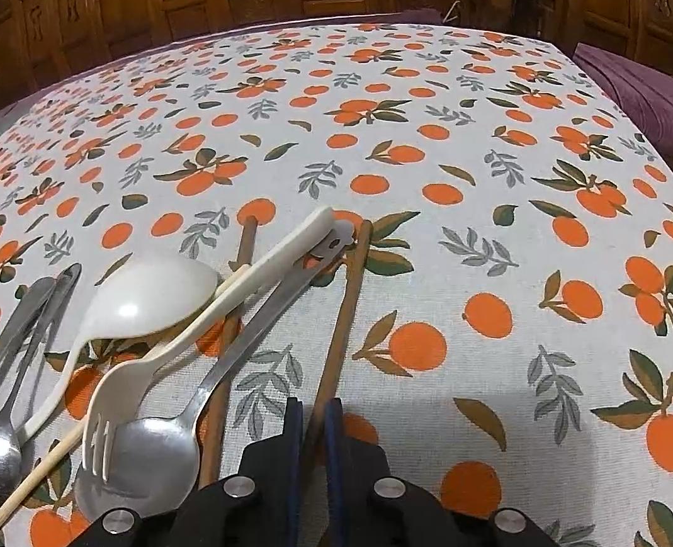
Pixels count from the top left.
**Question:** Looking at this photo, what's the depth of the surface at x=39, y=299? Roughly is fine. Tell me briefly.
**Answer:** 18 centimetres from the camera.

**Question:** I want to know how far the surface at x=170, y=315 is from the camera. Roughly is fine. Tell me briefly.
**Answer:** Looks like 14 centimetres.

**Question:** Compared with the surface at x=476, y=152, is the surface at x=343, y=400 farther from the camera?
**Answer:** No.

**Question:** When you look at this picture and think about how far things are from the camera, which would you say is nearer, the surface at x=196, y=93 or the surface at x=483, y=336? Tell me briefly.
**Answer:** Closer: the surface at x=483, y=336

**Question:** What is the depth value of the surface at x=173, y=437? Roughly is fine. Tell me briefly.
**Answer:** The camera is 12 centimetres from the surface at x=173, y=437.

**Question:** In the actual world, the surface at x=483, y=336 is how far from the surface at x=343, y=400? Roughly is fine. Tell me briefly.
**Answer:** ~6 centimetres

